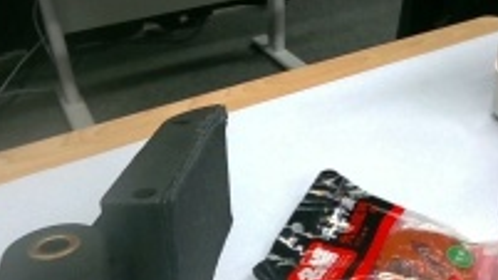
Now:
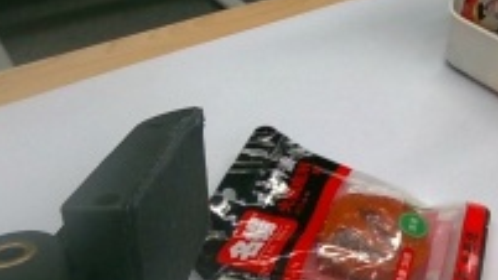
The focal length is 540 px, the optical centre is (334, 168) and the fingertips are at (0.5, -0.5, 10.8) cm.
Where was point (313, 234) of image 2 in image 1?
[370, 262]
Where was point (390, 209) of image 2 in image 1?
[439, 243]
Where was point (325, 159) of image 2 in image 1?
[381, 199]
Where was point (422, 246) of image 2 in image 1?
[468, 275]
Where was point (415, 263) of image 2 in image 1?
out of view
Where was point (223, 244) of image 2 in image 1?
[292, 270]
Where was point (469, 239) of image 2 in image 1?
out of view
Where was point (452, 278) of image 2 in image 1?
out of view
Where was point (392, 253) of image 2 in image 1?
out of view
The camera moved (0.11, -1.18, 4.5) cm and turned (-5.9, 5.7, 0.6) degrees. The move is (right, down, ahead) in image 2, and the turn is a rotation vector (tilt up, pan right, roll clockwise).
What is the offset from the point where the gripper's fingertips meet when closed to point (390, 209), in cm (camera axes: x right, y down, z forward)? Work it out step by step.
Match in image 1: (439, 243)
Lens distortion: small
With the camera's turn undone = (439, 243) rotated by (5.9, -5.7, -0.6) degrees = (384, 185)
Parallax in y = 185 - 209 = -24 px
Pixels from centre = 185 - 168 = 17 px
Depth = (focal length * move down - pixels from centre * move ahead) / parallax = (540 * (-1.18) - 17 * 4.5) / (-24) = (-637.2 - 76.5) / (-24) = -713.7 / (-24) = 29.7 cm
Right of the camera = (x - centre x) * depth / focal length = (390 - 334) * 29.7 / 540 = 3.1 cm
Down from the camera = (y - centre y) * depth / focal length = (209 - 168) * 29.7 / 540 = 2.3 cm
Offset = (right, down, depth) - fingertips = (3.1, 2.3, 29.7) - (0.5, -0.5, 10.8) = (2.6, 2.8, 18.9) cm
Would closing now pinch that exact spot? no
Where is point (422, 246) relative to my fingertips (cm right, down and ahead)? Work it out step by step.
Match in image 1: (468, 275)
Lens distortion: small
With the camera's turn undone = (468, 275) rotated by (5.9, -5.7, -0.6) degrees = (411, 216)
Parallax in y = 216 - 246 = -30 px
Pixels from centre = 216 - 168 = 48 px
Depth = (focal length * move down - pixels from centre * move ahead) / parallax = (540 * (-1.18) - 48 * 4.5) / (-30) = (-637.2 - 216) / (-30) = -853.2 / (-30) = 28.4 cm
Right of the camera = (x - centre x) * depth / focal length = (422 - 334) * 28.4 / 540 = 4.6 cm
Down from the camera = (y - centre y) * depth / focal length = (246 - 168) * 28.4 / 540 = 4.1 cm
Offset = (right, down, depth) - fingertips = (4.6, 4.1, 28.4) - (0.5, -0.5, 10.8) = (4.1, 4.6, 17.6) cm
Would closing now pinch that exact spot? no
